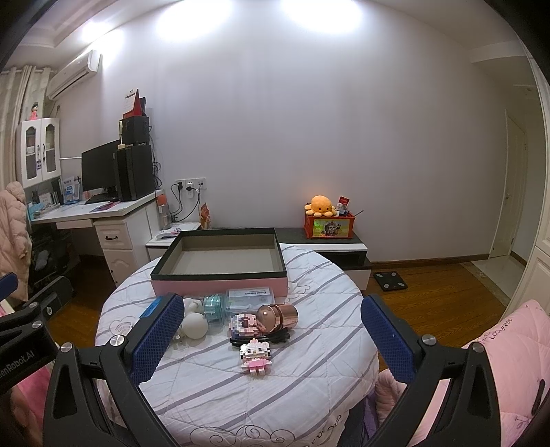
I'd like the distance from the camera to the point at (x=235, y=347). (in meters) 0.30
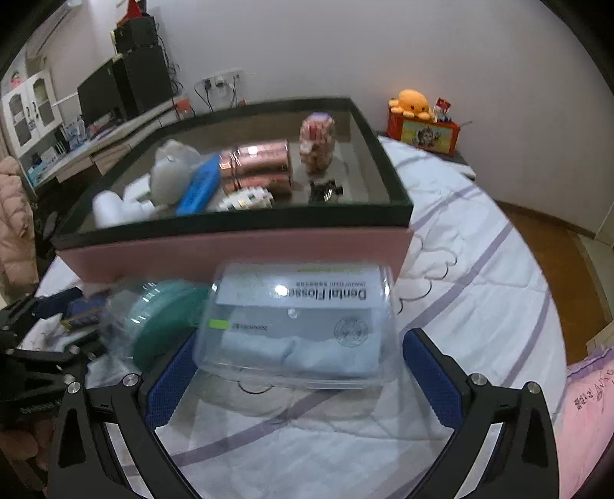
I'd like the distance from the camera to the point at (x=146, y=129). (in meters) 0.78
